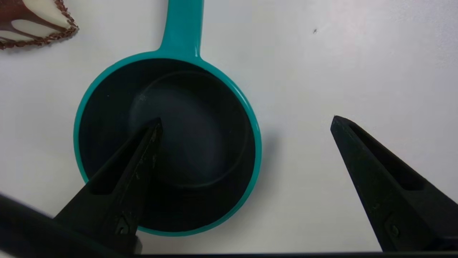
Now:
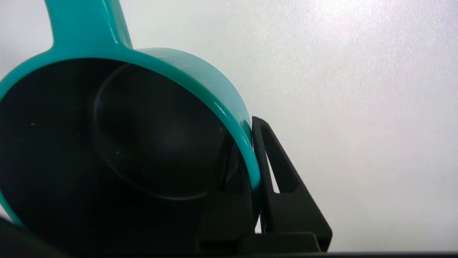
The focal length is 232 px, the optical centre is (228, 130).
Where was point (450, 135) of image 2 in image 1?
[432, 171]
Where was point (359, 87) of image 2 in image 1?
hidden
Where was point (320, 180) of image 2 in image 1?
[317, 215]
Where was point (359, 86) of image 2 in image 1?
hidden
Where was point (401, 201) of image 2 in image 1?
hidden
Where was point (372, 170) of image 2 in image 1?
hidden
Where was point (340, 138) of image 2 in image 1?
[331, 176]
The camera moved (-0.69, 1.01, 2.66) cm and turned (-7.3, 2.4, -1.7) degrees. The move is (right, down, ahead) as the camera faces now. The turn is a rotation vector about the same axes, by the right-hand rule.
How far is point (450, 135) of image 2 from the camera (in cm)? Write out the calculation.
In image 1: (432, 171)
Lens distortion: small
Corrected for the turn = (432, 171) rotated by (7.3, -2.4, 1.7) degrees = (412, 146)
Disparity in x = 412 - 450 = -38 px
Pixels from centre = 412 - 228 = 184 px
Depth = (focal length * move right - pixels from centre * move ahead) / disparity = (232 * (-0.69) - 184 * 2.66) / (-38) = (-160.08 - 489.44) / (-38) = -649.52 / (-38) = 17.1 cm
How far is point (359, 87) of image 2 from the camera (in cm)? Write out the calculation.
In image 1: hidden, so can't triangulate
Estimated depth: about 16.4 cm
